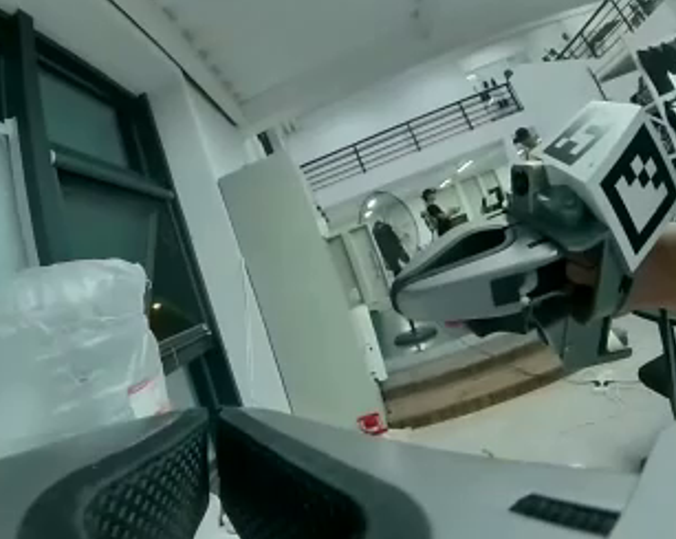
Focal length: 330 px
(1) Camera-to-bottle at <56, 355> range? Reply in plain English.
Solution: The depth of the bottle at <56, 355> is 0.23 metres.
(2) what's the real distance the surface at <122, 381> to the bottle at <56, 355>
Reply in plain English.
Solution: Measured point to point, the surface at <122, 381> and the bottle at <56, 355> are 0.08 metres apart.
(3) Find the depth of the surface at <478, 122>. Reply in plain English.
Solution: The z-distance from the camera to the surface at <478, 122> is 6.63 metres.
(4) which one is more distant the surface at <64, 141> or the surface at <496, 106>
Reply in plain English.
Solution: As for the surface at <64, 141> and the surface at <496, 106>, the farther away is the surface at <496, 106>.
(5) Say which is more distant from the camera: the surface at <300, 62> or the surface at <122, 381>. Reply in plain English.
Solution: Depth comparison of the surface at <300, 62> and the surface at <122, 381>: the farther is the surface at <300, 62>.
